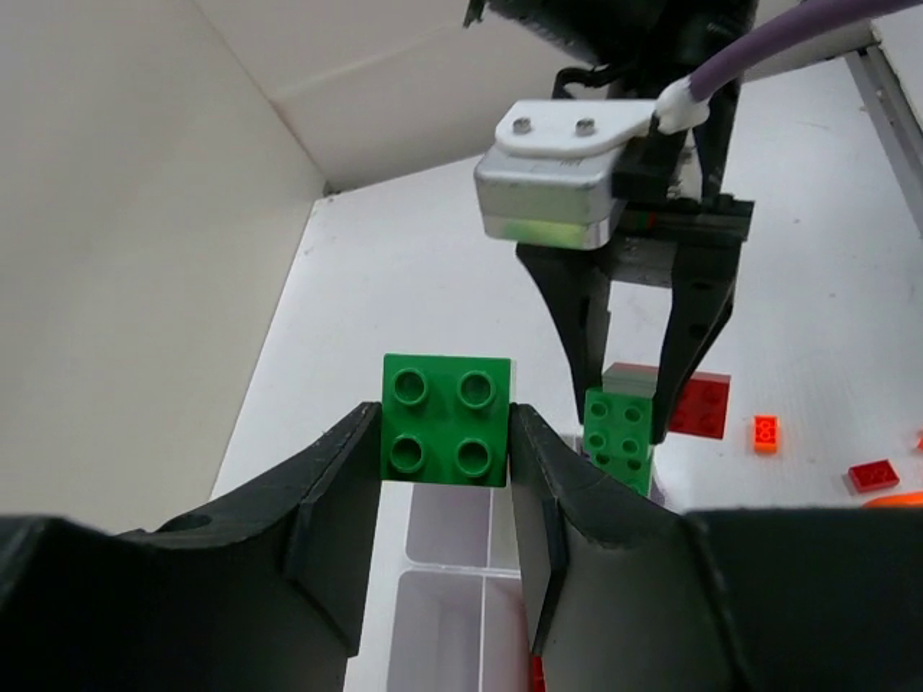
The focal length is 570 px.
To line the red lego at (873, 476) up vertically with the dark green two-by-two brick at (443, 402) in the picture, must the red lego at (873, 476) slide to the left? Answer: yes
If you subtract the horizontal image position of the dark green two-by-two brick at (443, 402) from that of the red lego at (873, 476), measured from the left edge, is the result positive? Answer: yes
Suppose a depth sensor read the red lego at (873, 476) as exactly as far away as the dark green two-by-two brick at (443, 402), and the reading for the dark green two-by-two brick at (443, 402) was accurate. Was the reading for the red lego at (873, 476) too low or too high? Answer: too low
Using a camera frame where z increases straight out from the lens, is the z value of the red lego at (873, 476) smaller than that of the dark green two-by-two brick at (443, 402)? Answer: no
